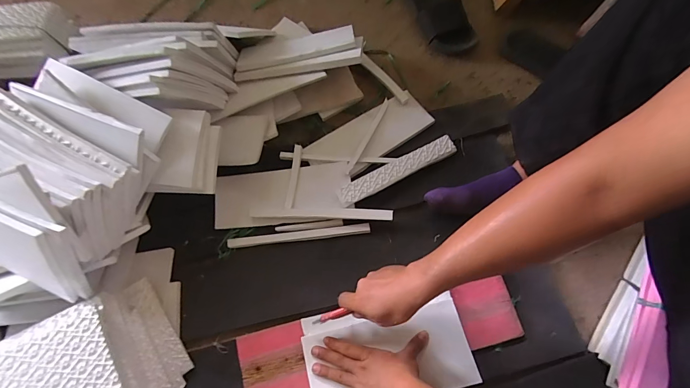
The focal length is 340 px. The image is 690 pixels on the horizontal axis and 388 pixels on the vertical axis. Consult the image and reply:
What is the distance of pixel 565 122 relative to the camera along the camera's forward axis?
54.5 cm

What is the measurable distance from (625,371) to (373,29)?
84.8cm

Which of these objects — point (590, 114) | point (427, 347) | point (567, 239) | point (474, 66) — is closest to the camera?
point (567, 239)

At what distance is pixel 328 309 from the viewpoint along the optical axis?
637 millimetres

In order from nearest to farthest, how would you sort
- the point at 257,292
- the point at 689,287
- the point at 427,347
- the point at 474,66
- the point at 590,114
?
1. the point at 689,287
2. the point at 590,114
3. the point at 427,347
4. the point at 257,292
5. the point at 474,66

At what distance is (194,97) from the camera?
0.652 metres

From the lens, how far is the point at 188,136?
604 mm

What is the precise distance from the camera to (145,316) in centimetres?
58.3

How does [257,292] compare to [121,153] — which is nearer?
[121,153]

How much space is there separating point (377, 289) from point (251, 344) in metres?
0.275

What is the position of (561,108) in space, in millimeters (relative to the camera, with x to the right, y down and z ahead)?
(351, -138, 557)

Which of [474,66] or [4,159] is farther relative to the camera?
[474,66]

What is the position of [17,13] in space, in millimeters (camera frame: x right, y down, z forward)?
(-722, -397, 757)

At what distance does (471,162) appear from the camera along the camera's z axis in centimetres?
75.2

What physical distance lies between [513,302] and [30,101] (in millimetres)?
893

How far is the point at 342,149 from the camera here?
0.735 meters

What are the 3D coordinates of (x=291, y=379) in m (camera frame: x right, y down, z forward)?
(-0.093, 0.319, 0.591)

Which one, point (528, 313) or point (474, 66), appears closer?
point (528, 313)

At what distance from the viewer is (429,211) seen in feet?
2.166

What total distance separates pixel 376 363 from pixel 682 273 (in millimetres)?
408

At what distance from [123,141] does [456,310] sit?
61.6 centimetres

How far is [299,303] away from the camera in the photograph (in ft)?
2.116

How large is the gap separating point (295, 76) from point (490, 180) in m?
0.445
